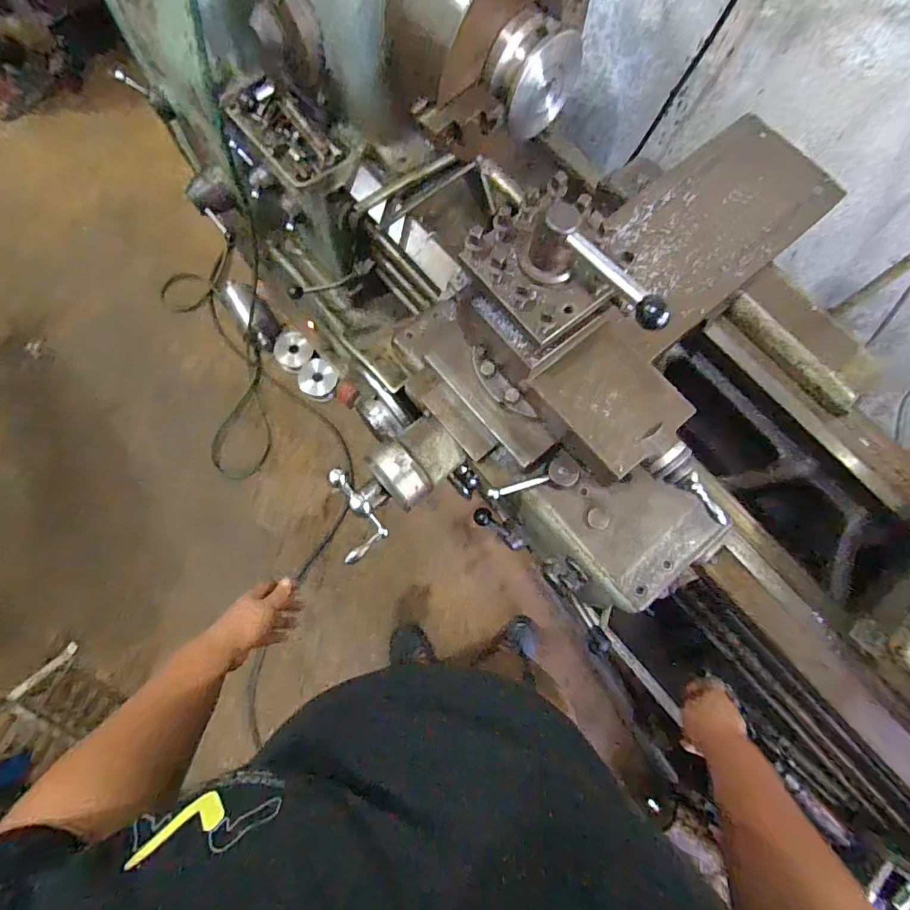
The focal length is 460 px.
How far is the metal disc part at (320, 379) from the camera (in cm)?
150.0
